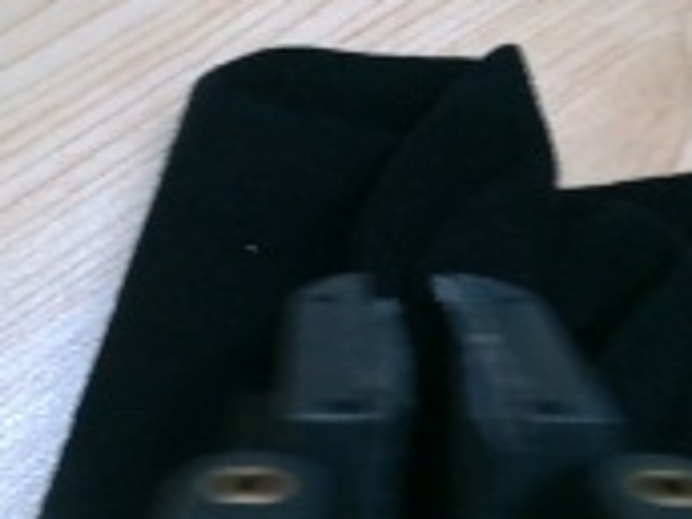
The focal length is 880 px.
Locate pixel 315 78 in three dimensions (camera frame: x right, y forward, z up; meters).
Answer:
(-0.006, 0.157, 0.032)

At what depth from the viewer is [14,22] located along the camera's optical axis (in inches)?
6.38

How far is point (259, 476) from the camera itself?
0.229 feet

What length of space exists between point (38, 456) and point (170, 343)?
26mm

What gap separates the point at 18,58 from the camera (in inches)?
6.20

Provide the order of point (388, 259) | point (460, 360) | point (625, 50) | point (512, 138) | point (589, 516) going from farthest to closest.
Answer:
point (625, 50) → point (512, 138) → point (388, 259) → point (460, 360) → point (589, 516)

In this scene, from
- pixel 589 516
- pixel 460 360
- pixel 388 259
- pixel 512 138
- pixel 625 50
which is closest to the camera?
pixel 589 516

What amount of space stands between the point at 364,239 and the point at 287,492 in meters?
0.060

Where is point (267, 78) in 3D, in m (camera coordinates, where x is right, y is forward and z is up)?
(-0.014, 0.156, 0.032)

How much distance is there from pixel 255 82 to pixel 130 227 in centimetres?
3.6

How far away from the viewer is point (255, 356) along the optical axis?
112 mm

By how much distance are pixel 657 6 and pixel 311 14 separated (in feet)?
0.259

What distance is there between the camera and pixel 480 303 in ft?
0.322

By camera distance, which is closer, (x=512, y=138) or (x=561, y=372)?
(x=561, y=372)

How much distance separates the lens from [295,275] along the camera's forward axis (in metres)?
0.123

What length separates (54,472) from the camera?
0.342ft

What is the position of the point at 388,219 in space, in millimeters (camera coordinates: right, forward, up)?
(6, 126, 6)

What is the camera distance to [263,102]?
0.150 meters

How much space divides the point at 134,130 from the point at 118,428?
6.8 cm

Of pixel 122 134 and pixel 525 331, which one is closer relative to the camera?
pixel 525 331

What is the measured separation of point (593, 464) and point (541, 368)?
0.045 ft

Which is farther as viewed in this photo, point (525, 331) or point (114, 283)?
point (114, 283)

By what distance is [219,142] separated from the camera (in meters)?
0.140
